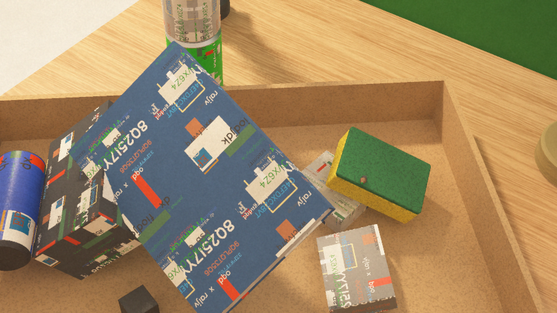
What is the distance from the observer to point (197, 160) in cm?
68.2

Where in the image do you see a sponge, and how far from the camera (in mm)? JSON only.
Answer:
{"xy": [383, 172], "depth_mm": 789}

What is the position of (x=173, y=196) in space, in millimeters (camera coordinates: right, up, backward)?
(-107, -41, -684)

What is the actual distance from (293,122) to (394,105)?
139mm

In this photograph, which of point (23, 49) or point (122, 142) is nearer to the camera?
point (122, 142)

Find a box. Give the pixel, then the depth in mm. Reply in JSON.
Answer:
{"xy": [356, 272], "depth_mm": 730}

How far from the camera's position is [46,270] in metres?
0.760

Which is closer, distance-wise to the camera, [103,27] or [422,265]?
[422,265]

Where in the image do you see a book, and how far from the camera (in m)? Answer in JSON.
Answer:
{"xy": [200, 182], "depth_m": 0.678}

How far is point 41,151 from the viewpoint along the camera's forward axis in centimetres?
87.9

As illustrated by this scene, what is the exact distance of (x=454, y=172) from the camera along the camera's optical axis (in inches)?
34.33

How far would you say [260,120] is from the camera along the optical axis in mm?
912

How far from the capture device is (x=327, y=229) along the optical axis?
812mm

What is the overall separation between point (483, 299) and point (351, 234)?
0.534 feet

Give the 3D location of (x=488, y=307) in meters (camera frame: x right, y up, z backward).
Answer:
(0.232, -0.167, -0.748)

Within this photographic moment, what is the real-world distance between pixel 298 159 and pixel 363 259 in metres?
0.197

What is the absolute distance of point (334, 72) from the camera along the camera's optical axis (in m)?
1.010

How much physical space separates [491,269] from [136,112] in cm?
43.4

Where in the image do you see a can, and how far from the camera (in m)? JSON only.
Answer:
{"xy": [19, 206], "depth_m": 0.718}

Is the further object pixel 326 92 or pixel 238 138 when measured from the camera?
pixel 326 92

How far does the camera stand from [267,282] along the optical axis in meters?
0.760
